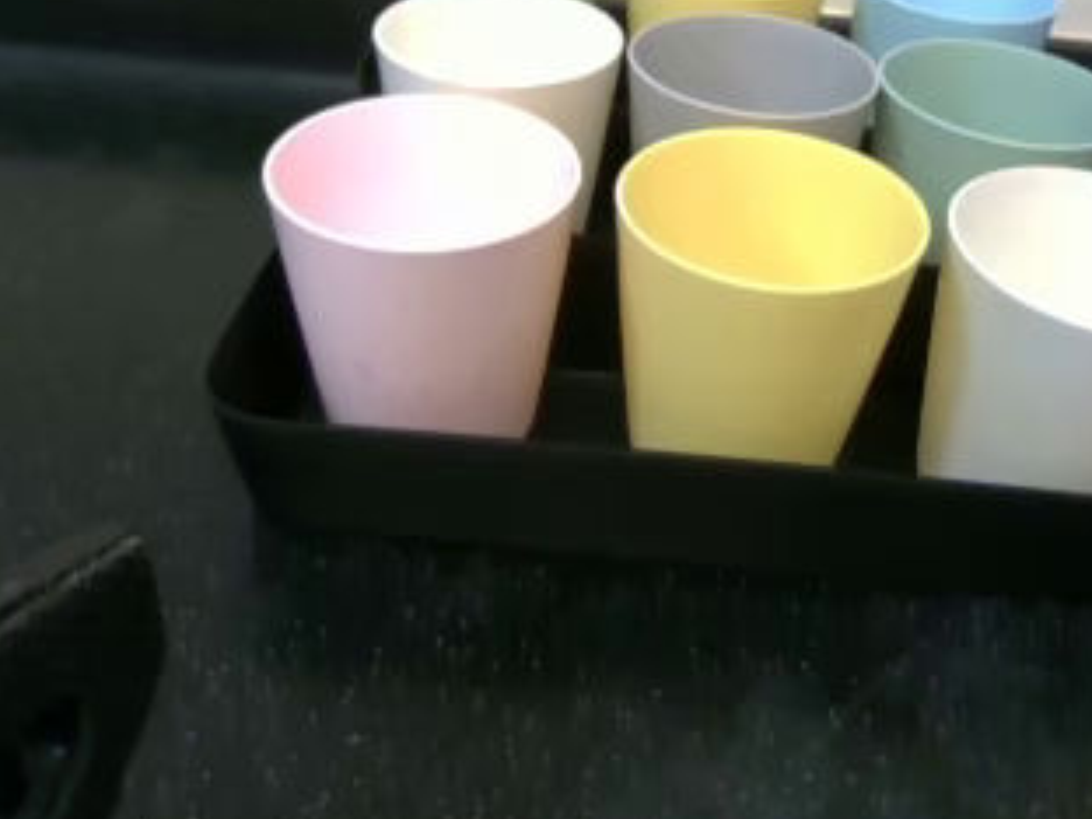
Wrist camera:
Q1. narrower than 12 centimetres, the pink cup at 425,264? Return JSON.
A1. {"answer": true}

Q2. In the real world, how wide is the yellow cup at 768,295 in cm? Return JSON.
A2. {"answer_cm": 6.8}

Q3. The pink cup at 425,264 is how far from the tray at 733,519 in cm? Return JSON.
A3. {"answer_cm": 9.8}

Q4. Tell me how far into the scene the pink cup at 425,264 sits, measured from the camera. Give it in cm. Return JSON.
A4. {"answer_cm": 25.4}

